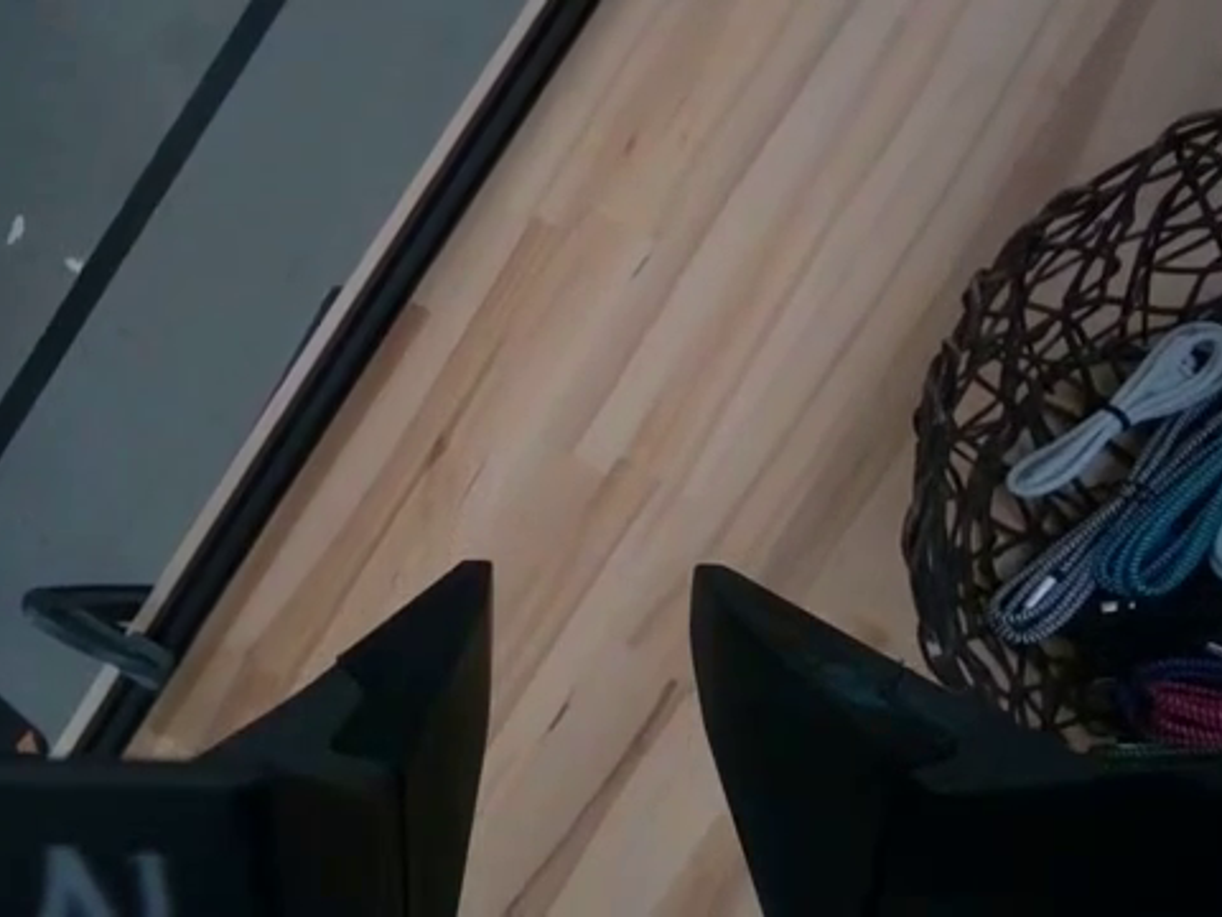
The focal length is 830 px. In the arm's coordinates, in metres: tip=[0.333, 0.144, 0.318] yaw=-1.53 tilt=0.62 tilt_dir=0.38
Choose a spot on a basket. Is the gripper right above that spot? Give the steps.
Basket: at (1195, 238)
Spot straight below the gripper: (706, 647)
Gap right in the picture ~ 0.242 m
Gap up in the picture ~ 0.188 m
Picture right, in the arm's axes = (cos(yaw), sin(yaw)) = (cos(-1.53), sin(-1.53)) = (0.041, -0.999)
Picture up, in the arm's axes = (-sin(yaw), cos(yaw)) = (0.999, 0.041)
Move = gap right * picture right + gap up * picture up = 0.242 * (0.041, -0.999) + 0.188 * (0.999, 0.041) = (0.198, -0.234) m
Target = tip + move = (0.333, 0.144) + (0.198, -0.234) = (0.531, -0.090) m
Distance to move = sqrt(0.198**2 + (-0.234)**2) = 0.307 m
Lined up (within 0.02 m)? 0.307 >= 0.02, so no
